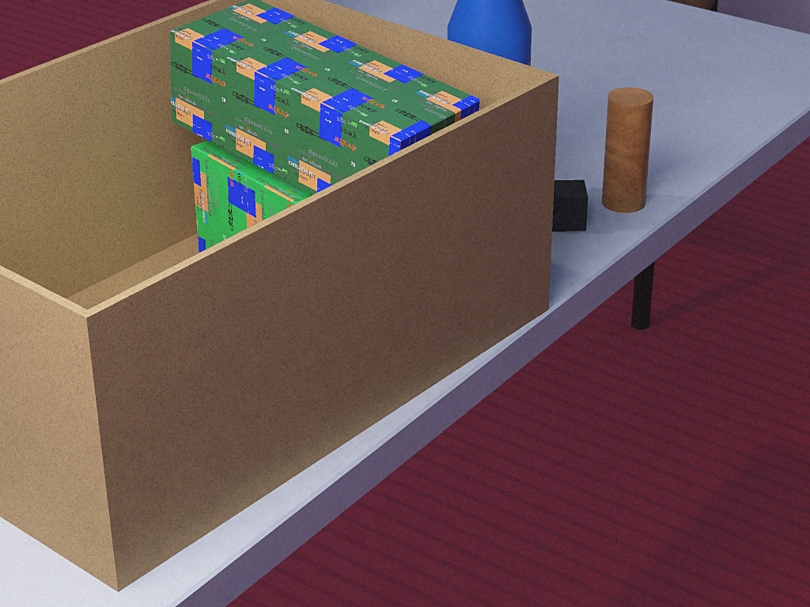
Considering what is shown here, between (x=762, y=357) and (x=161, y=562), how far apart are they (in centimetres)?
174.9

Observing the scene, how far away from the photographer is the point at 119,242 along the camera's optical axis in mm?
1194

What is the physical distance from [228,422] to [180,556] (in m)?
0.077

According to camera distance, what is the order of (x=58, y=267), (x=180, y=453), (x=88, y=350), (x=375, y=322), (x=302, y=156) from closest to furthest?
(x=88, y=350), (x=180, y=453), (x=375, y=322), (x=302, y=156), (x=58, y=267)

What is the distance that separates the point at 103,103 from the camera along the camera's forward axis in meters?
1.139

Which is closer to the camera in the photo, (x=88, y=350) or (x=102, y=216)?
(x=88, y=350)

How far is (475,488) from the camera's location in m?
2.284

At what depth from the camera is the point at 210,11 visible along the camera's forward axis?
118.7 cm

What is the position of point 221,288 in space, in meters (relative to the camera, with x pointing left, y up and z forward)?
(0.095, 0.008, 0.898)

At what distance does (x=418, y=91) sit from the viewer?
3.522ft

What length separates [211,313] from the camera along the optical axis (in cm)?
89.9

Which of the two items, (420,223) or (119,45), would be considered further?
(119,45)

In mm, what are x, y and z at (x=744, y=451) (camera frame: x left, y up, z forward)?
(-461, -201, 2353)

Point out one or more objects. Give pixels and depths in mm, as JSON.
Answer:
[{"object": "cylinder", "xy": [627, 149], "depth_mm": 1255}, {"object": "box", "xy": [300, 95], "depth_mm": 1062}]

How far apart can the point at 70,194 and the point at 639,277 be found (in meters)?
1.546

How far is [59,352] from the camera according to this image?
0.859 meters

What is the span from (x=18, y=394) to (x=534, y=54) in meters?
0.760

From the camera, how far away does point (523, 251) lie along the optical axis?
111.3cm
